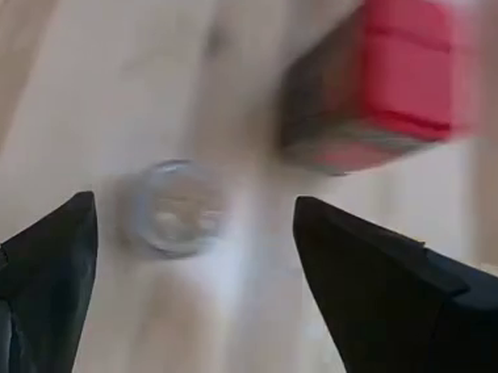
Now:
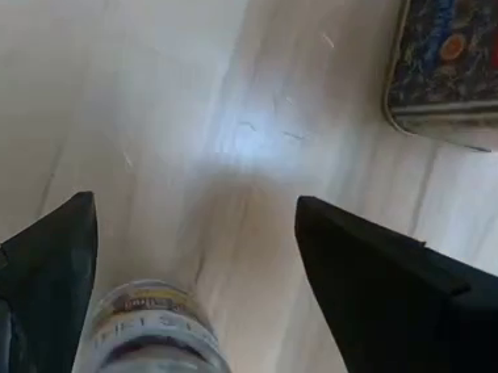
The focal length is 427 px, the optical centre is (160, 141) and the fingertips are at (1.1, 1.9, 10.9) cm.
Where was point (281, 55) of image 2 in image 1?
[213, 120]
